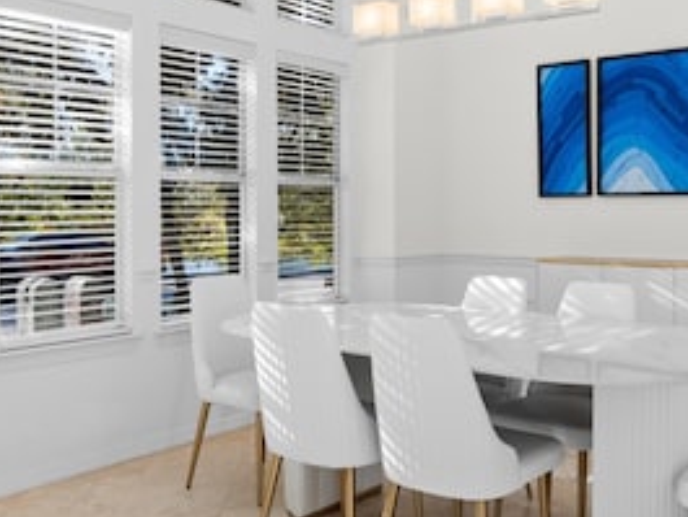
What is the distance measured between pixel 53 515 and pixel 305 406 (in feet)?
4.64

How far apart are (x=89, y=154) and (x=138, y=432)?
1.35 meters

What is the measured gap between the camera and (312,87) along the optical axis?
533 cm

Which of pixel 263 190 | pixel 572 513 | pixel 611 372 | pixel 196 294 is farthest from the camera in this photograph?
pixel 263 190

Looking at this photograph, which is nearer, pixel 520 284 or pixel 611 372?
pixel 611 372

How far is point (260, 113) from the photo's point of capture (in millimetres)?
4952

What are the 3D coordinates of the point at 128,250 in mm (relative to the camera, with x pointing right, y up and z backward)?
(-1006, 42, -4402)

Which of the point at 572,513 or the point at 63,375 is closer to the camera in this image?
the point at 572,513

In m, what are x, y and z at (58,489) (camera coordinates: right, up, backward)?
(-1.19, -0.98, -4.00)

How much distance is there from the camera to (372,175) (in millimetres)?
5473

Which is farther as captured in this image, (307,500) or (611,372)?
(307,500)

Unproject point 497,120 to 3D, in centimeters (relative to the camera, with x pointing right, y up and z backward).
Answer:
(98, 88, -543)

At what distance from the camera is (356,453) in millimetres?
2763

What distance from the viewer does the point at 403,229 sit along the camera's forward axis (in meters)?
5.42

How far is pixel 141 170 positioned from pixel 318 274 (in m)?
1.38

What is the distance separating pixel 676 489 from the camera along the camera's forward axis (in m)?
2.33

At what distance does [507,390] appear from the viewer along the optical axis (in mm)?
3384

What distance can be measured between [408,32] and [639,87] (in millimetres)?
1793

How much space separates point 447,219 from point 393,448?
3287 millimetres

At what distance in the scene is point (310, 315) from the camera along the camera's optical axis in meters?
2.74

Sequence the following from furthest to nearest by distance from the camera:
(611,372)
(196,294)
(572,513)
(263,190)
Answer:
(263,190)
(196,294)
(572,513)
(611,372)

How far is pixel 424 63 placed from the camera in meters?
5.54

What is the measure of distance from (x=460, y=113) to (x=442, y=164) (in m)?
0.36
